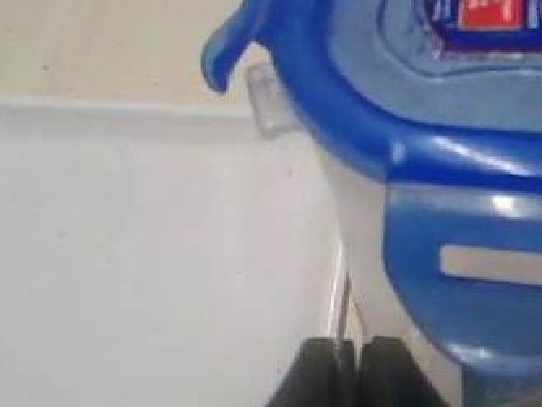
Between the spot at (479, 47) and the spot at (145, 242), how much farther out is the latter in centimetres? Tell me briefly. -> The spot at (145, 242) sits deeper in the scene than the spot at (479, 47), by 21.1 centimetres.
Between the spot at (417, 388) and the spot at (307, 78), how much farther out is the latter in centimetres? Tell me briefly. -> The spot at (307, 78) sits deeper in the scene than the spot at (417, 388), by 2.1 centimetres.
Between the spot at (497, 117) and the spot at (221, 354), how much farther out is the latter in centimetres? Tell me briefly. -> The spot at (221, 354) sits deeper in the scene than the spot at (497, 117), by 18.5 centimetres.
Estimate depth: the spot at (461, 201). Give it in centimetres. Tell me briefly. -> The distance from the camera to the spot at (461, 201) is 10.2 centimetres.
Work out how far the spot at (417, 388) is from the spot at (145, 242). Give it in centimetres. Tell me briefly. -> The Euclidean distance from the spot at (417, 388) to the spot at (145, 242) measures 23.8 centimetres.
